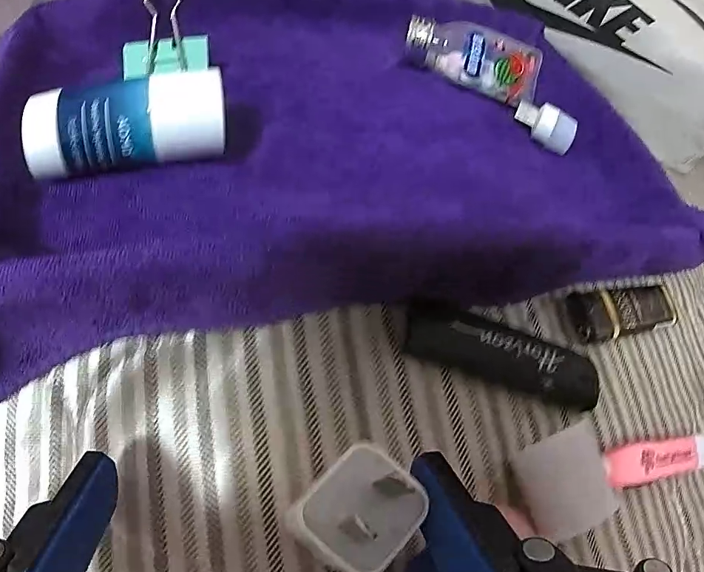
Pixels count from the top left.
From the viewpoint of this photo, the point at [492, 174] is twenty-one centimetres away.
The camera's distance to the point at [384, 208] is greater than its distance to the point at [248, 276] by six centimetres.
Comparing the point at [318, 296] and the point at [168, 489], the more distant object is the point at [318, 296].
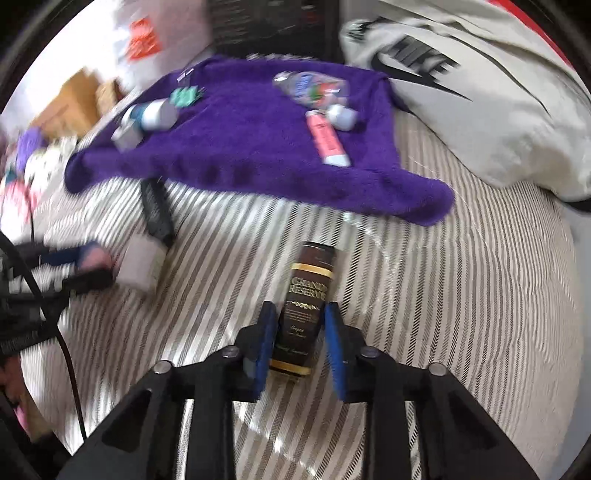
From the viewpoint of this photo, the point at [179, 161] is fourteen centimetres away.
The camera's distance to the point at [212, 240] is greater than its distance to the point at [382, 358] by seven centimetres.
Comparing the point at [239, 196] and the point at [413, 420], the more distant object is the point at [239, 196].
